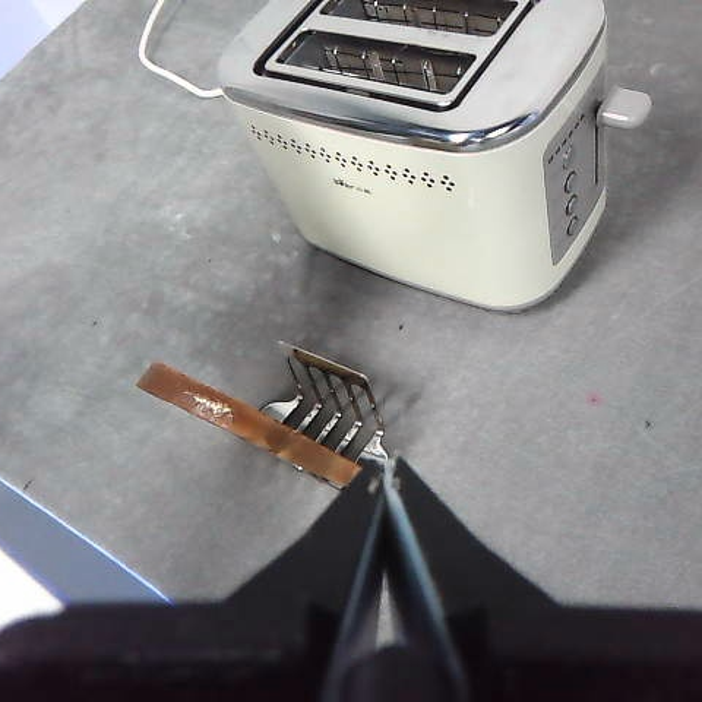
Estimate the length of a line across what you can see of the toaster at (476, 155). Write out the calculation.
Real size ≈ 24.1 cm
Endpoints: (258, 155), (604, 155)
Size in pixels = 604 − 258 = 346 px
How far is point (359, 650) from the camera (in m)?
0.091
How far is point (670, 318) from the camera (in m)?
0.463
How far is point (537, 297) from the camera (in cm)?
47.2
